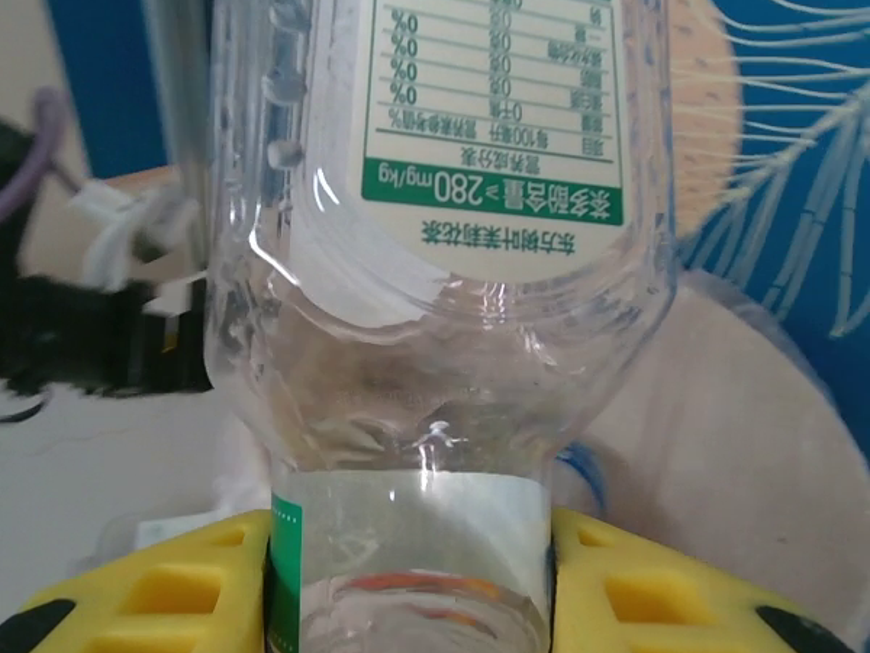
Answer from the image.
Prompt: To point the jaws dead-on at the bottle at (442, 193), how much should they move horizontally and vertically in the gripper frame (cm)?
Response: Right: 0.4 centimetres, then up: 5.5 centimetres.

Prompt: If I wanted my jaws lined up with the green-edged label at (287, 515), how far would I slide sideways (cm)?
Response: Left: 1.6 centimetres.

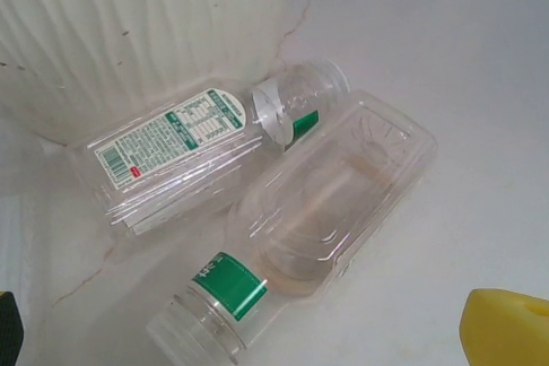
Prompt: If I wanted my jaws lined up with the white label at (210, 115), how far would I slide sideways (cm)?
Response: Left: 1.4 centimetres.

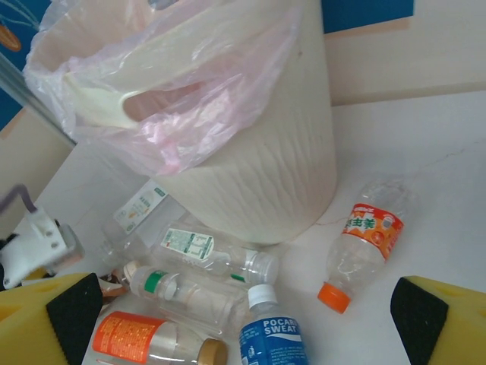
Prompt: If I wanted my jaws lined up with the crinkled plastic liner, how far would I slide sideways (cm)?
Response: Left: 5.2 centimetres.

